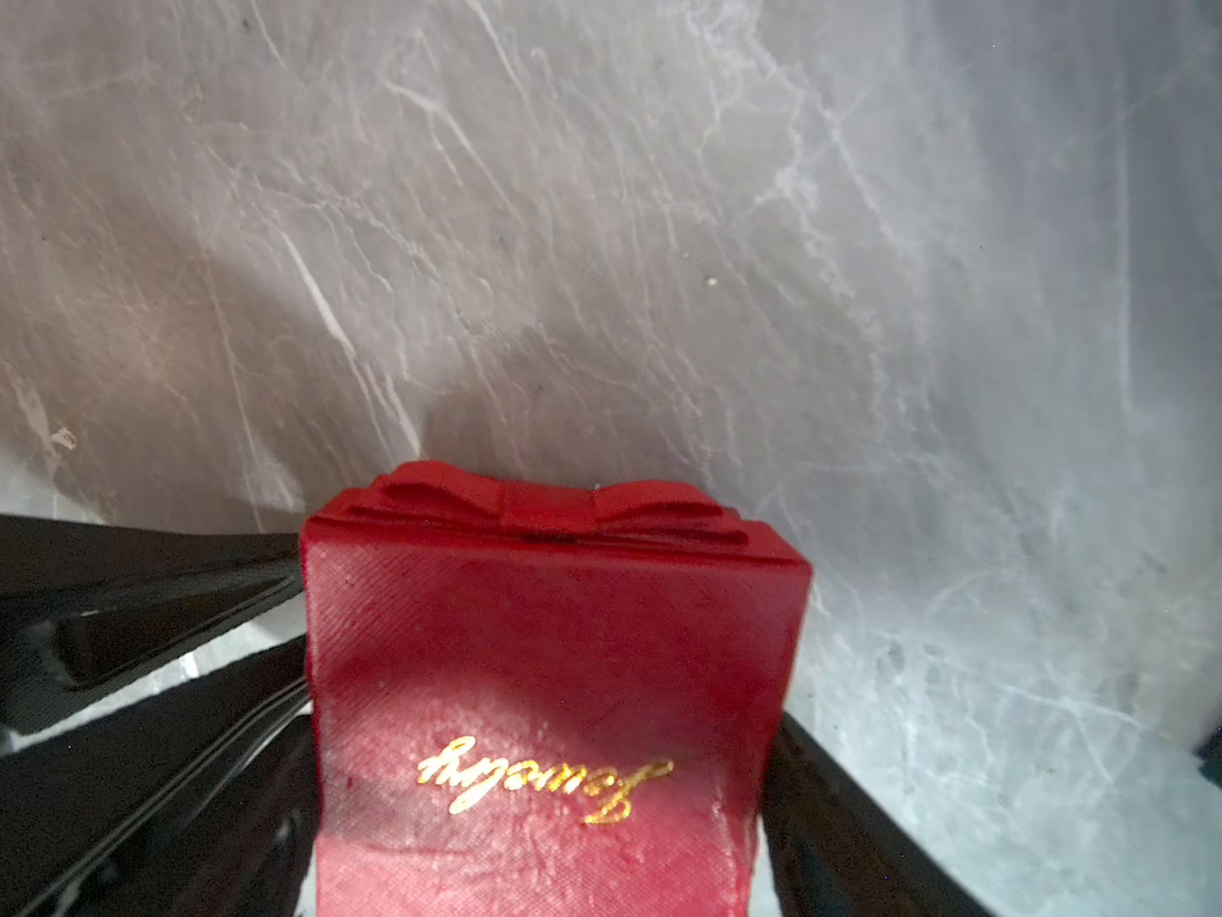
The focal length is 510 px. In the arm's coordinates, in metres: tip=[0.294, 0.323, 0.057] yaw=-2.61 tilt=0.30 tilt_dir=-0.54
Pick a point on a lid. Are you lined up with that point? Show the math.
Lid: pixel (554, 675)
Going straight down, the gripper lands at: (543, 740)
Error right in the picture ~ 0.002 m
Error up in the picture ~ 0.016 m
Picture right, in the arm's axes = (cos(yaw), sin(yaw)) = (cos(-2.61), sin(-2.61)) = (-0.862, -0.507)
Picture up, in the arm's axes = (-sin(yaw), cos(yaw)) = (0.507, -0.862)
Move = error right * picture right + error up * picture up = 0.002 * (-0.862, -0.507) + 0.016 * (0.507, -0.862) = (0.006, -0.015) m
Target = tip + move = (0.294, 0.323) + (0.006, -0.015) = (0.300, 0.308) m
Distance to move = sqrt(0.006**2 + (-0.015)**2) = 0.016 m
Lined up (within 0.02 m)? 0.016 < 0.02, so yes
